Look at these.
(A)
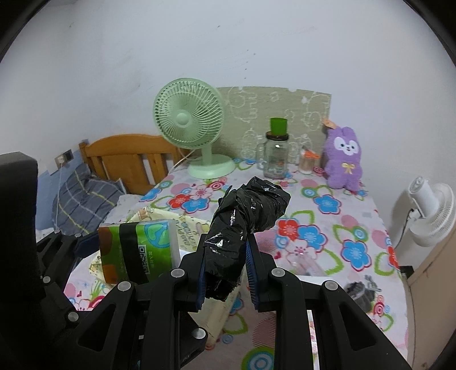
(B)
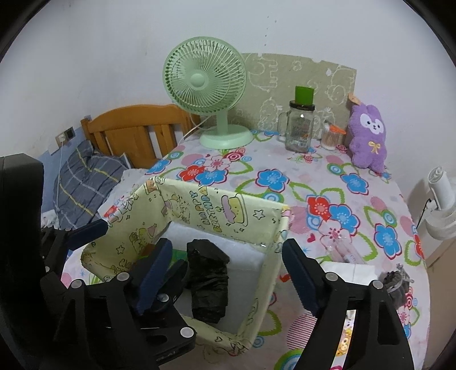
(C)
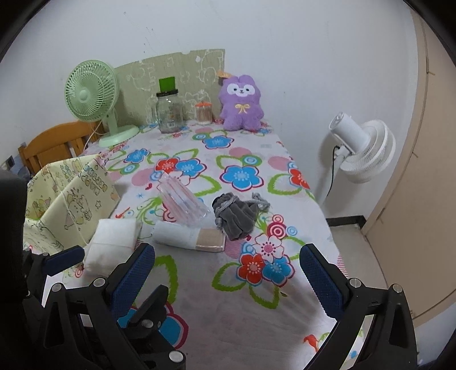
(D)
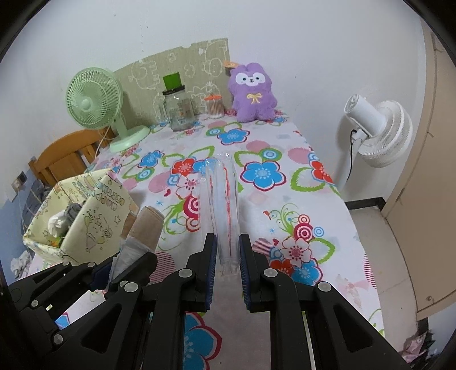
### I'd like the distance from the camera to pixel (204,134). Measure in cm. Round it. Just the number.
47

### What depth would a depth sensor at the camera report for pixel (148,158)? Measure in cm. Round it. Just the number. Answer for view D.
43

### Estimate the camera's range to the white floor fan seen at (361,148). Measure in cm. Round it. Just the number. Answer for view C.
49

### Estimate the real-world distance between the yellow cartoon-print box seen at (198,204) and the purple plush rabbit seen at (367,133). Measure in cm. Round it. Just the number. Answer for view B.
50

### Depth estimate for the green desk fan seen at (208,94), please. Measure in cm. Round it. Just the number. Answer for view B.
37

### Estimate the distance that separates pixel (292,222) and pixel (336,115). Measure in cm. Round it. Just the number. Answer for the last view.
64

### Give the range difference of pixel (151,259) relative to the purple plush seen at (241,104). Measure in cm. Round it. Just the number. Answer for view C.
-39

